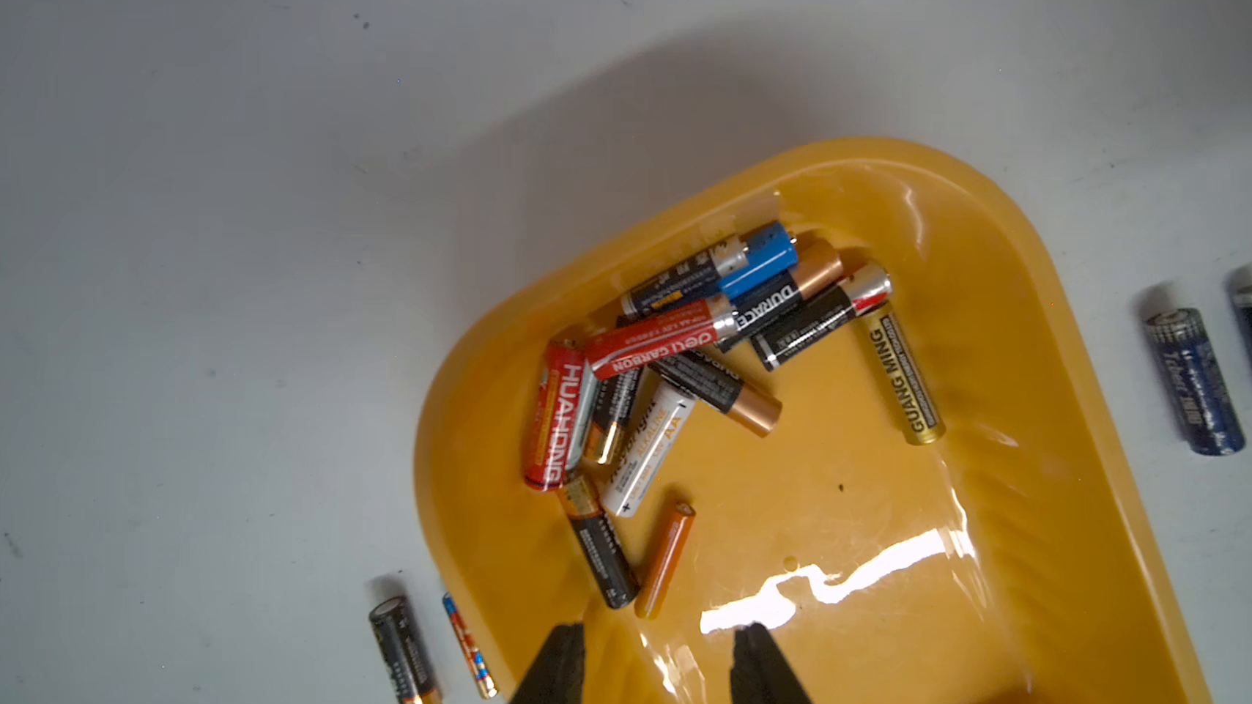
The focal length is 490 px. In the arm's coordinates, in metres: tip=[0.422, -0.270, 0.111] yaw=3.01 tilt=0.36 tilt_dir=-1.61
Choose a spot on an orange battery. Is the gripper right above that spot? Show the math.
Orange battery: at (664, 561)
Going straight down, the gripper lands at: (670, 478)
Gap right in the picture ≈ -0.002 m
Gap up in the picture ≈ -0.026 m
Picture right, in the arm's axes = (cos(yaw), sin(yaw)) = (cos(3.01), sin(3.01)) = (-0.991, 0.131)
Picture up, in the arm's axes = (-sin(yaw), cos(yaw)) = (-0.131, -0.991)
Move = gap right × picture right + gap up × picture up = -0.002 × (-0.991, 0.131) + (-0.026) × (-0.131, -0.991) = (0.005, 0.026) m
New position = tip + move = (0.422, -0.270) + (0.005, 0.026) = (0.427, -0.244) m
Length of the move = √(0.005² + 0.026²) = 0.026 m
Lined up (within 0.02 m)? 0.026 ≥ 0.02, so no
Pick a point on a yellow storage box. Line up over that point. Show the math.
Yellow storage box: at (953, 543)
Going straight down, the gripper lands at: (670, 478)
Gap right in the picture ≈ 0.105 m
Gap up in the picture ≈ -0.021 m
Picture right, in the arm's axes = (cos(yaw), sin(yaw)) = (cos(3.01), sin(3.01)) = (-0.991, 0.131)
Picture up, in the arm's axes = (-sin(yaw), cos(yaw)) = (-0.131, -0.991)
Move = gap right × picture right + gap up × picture up = 0.105 × (-0.991, 0.131) + (-0.021) × (-0.131, -0.991) = (-0.101, 0.035) m
New position = tip + move = (0.422, -0.270) + (-0.101, 0.035) = (0.321, -0.235) m
Length of the move = √((-0.101)² + 0.035²) = 0.107 m
Lined up before moving (within 0.02 m)? 0.107 ≥ 0.02, so no
